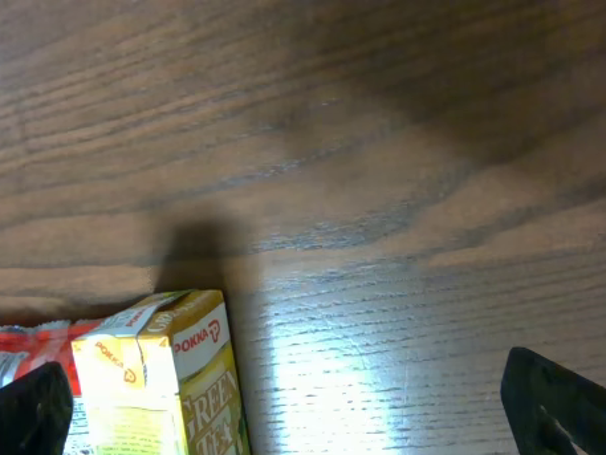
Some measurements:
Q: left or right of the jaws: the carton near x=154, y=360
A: left
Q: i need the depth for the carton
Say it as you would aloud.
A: fourteen centimetres
